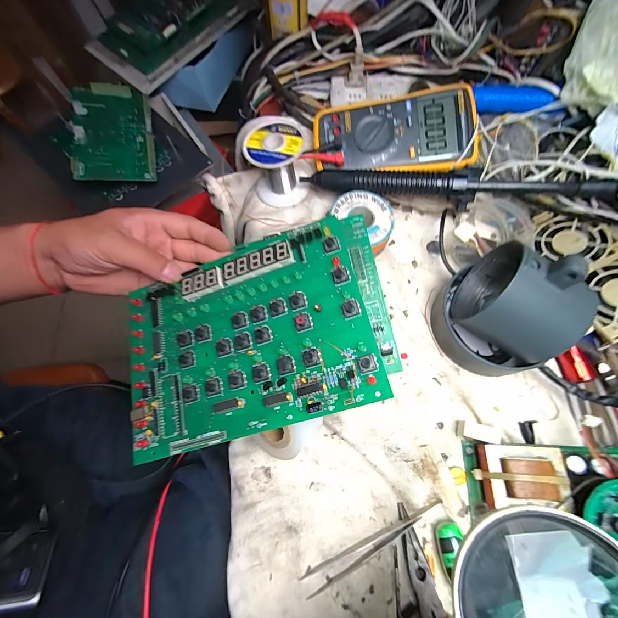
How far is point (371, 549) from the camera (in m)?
0.253
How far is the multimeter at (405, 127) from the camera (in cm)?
36.5
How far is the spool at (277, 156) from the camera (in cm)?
35.4
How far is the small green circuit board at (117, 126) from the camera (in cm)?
53.7
